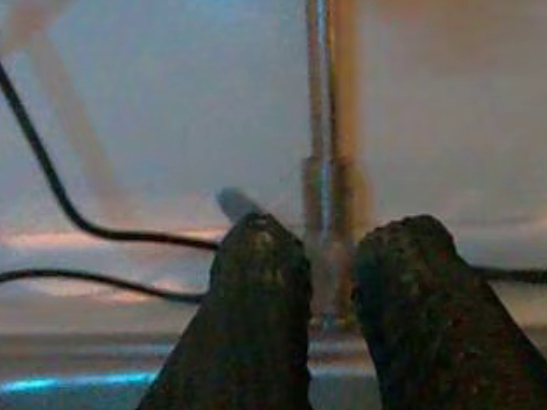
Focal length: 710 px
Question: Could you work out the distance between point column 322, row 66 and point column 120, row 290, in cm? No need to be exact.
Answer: 18 cm

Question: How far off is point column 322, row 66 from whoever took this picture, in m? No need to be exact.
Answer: 0.33 m

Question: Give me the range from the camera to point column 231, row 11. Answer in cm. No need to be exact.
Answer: 38 cm

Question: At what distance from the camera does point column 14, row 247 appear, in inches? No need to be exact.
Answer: 16 in

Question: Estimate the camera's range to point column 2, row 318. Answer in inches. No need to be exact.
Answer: 15 in

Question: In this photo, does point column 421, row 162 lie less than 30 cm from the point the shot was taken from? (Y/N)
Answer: N

